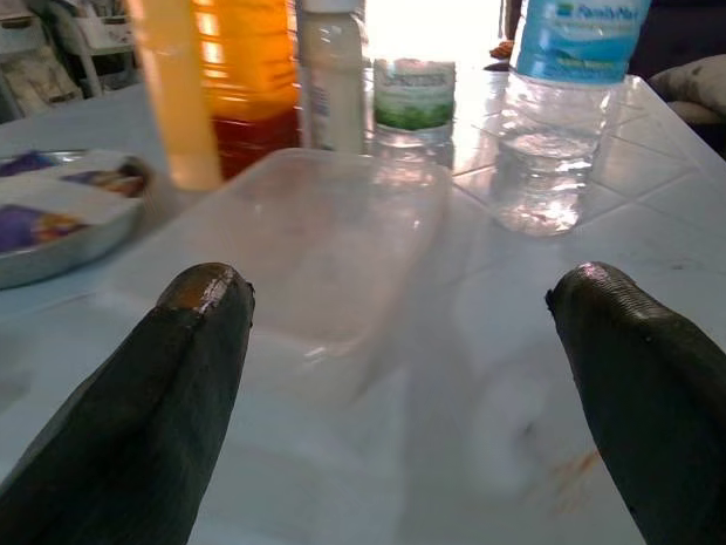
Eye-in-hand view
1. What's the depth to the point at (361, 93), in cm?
35.3 centimeters
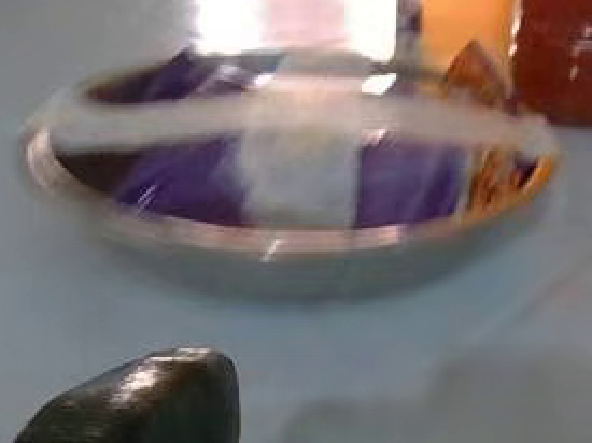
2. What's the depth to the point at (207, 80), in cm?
32.8 centimeters
